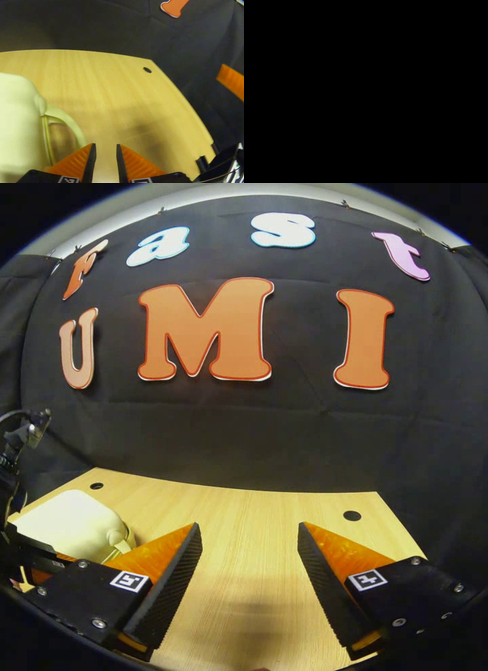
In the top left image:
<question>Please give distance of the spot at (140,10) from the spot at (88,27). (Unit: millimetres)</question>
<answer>Roughly 243 mm in a straight line.</answer>
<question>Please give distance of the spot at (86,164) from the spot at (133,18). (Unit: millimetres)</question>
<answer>Roughly 568 mm in a straight line.</answer>
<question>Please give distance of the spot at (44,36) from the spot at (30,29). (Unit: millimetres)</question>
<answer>Roughly 72 mm in a straight line.</answer>
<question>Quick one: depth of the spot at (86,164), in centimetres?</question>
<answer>I'd estimate 8 cm.</answer>
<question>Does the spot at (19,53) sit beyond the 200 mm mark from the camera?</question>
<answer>Yes.</answer>
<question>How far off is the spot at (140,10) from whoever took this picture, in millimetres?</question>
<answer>Roughly 407 mm.</answer>
